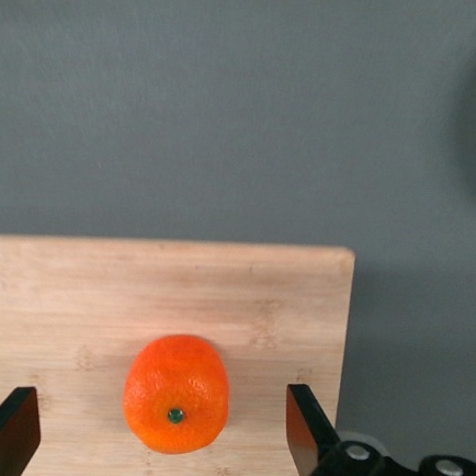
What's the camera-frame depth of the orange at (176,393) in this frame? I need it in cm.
Depth: 25 cm.
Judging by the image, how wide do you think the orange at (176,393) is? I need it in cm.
7 cm
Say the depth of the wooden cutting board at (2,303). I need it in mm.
288 mm or so.
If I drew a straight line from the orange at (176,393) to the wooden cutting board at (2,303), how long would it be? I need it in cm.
My estimate is 13 cm.
